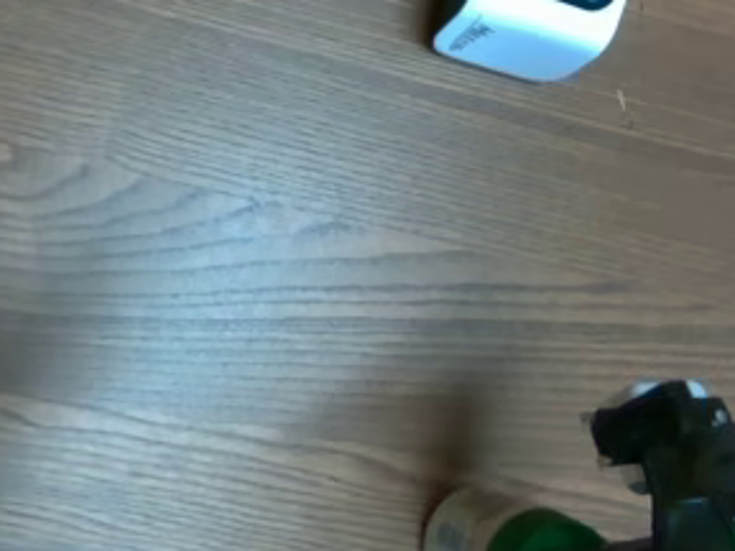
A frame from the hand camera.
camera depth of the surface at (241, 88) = 45.2 cm
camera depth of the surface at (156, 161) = 43.3 cm
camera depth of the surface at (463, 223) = 50.3 cm
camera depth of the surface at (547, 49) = 47.6 cm
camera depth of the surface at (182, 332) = 43.6 cm
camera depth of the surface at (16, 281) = 40.3 cm
